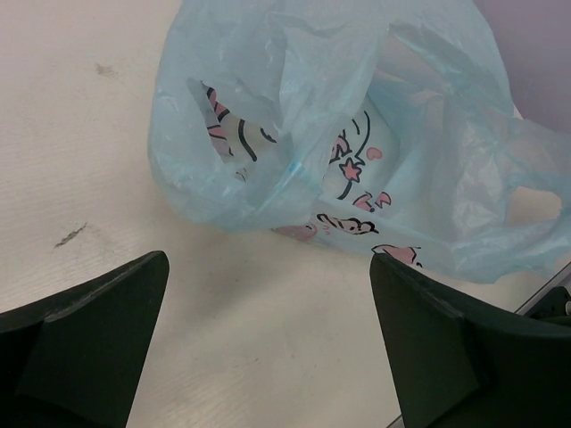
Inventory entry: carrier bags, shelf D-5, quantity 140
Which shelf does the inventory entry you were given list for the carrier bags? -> Shelf D-5
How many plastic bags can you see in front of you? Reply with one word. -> One
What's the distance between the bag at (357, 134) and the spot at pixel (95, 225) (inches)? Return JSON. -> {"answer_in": 11.5}
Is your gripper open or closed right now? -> It is open.
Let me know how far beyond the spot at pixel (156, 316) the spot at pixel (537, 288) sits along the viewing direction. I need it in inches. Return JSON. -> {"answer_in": 13.6}
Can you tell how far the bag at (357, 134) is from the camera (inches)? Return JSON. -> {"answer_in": 16.1}
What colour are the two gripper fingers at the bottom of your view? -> The gripper fingers are black.
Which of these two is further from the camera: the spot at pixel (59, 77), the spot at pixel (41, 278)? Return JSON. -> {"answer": "spot at pixel (59, 77)"}
